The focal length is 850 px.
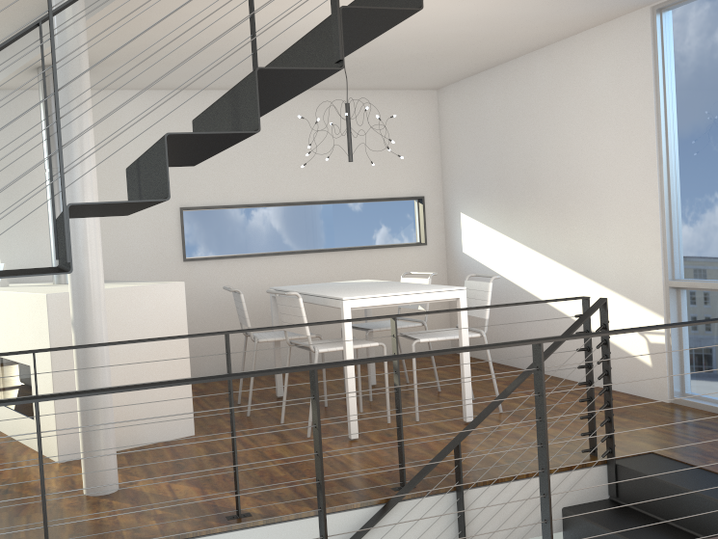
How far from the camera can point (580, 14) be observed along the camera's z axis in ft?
15.9

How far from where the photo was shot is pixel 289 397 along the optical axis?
5599mm

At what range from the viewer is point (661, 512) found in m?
3.45

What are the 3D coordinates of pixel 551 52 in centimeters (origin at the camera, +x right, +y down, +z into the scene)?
(125, -141, 559)

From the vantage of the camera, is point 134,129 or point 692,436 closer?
point 692,436

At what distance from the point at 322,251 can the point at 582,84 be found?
2440mm

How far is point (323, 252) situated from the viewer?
6786mm

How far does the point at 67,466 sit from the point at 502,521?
82.7 inches

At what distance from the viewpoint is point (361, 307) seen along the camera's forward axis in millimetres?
4387

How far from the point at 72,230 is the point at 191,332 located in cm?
292

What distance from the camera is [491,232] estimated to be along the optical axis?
646cm

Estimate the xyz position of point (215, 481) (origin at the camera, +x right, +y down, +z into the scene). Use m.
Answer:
(-0.63, 0.93, 3.74)

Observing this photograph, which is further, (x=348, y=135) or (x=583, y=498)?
(x=348, y=135)

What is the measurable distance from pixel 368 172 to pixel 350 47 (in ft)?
13.5

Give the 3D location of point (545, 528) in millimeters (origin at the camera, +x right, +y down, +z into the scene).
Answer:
(546, 759, 2518)

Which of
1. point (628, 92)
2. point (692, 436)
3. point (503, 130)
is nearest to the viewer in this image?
point (692, 436)

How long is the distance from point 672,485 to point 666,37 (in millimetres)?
2541

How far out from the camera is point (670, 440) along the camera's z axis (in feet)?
13.2

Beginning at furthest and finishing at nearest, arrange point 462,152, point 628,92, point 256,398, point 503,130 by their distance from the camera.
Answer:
point 462,152, point 503,130, point 256,398, point 628,92

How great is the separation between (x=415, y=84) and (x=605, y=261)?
7.72ft

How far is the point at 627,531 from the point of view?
3351 millimetres

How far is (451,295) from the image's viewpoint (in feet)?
14.9

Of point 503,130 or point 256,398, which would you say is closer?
point 256,398
